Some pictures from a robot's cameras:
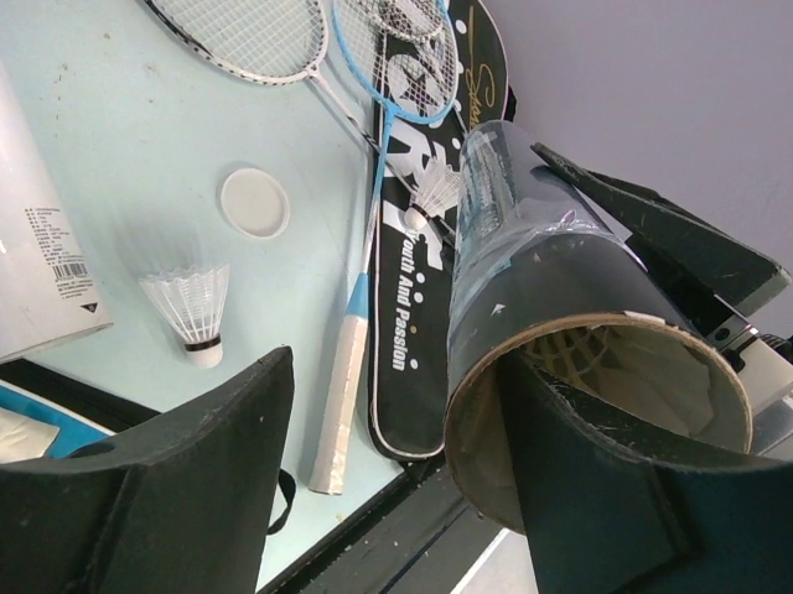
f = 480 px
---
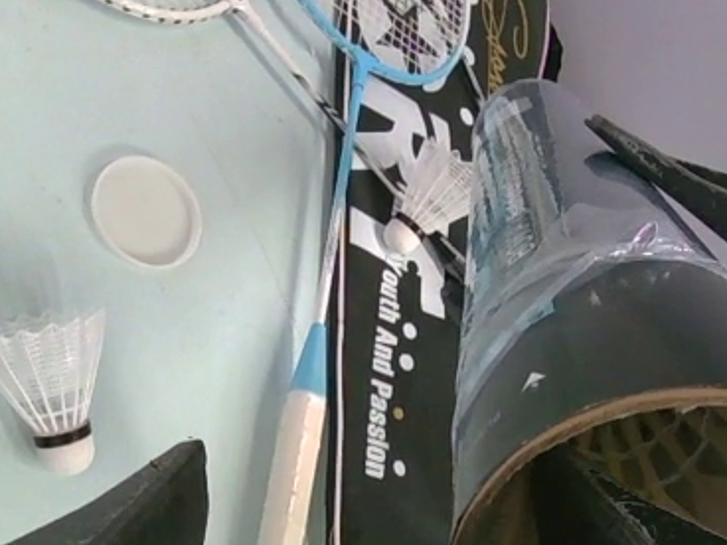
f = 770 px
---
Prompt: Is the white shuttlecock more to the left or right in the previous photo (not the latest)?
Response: Left

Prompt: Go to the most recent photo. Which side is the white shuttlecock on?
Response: Left

